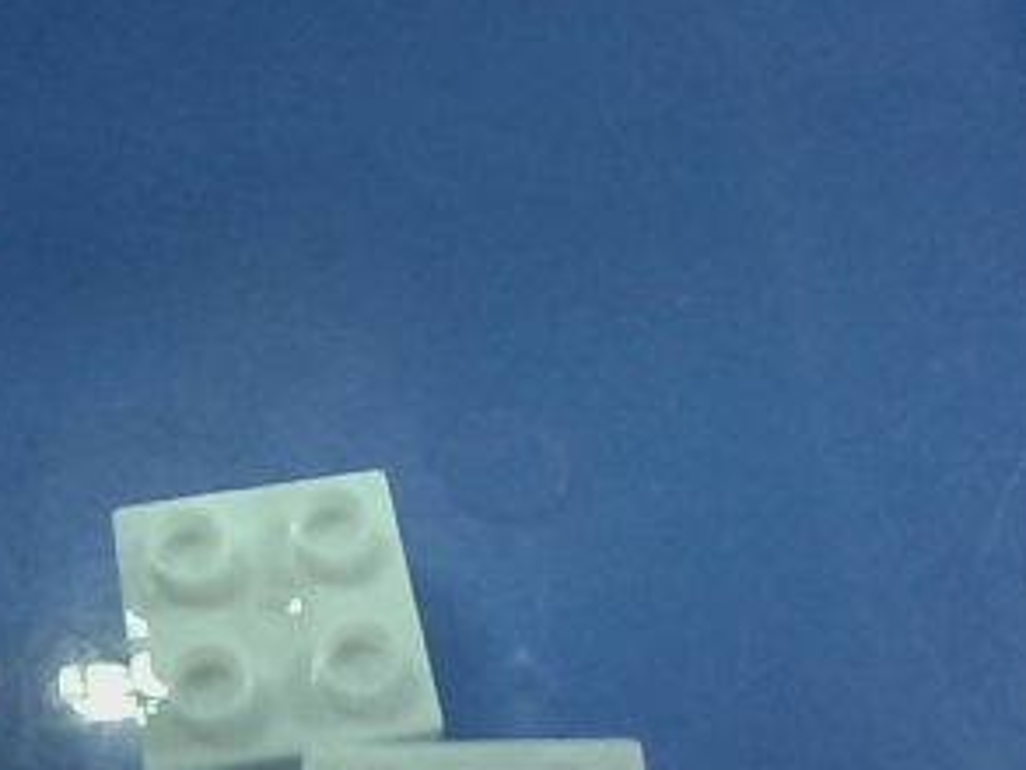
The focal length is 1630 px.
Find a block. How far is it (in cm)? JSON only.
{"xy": [264, 600], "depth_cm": 18.1}
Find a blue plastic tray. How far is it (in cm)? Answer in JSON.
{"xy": [824, 131], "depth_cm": 24.9}
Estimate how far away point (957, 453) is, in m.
0.218
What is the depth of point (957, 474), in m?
0.216
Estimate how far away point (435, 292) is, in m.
0.229
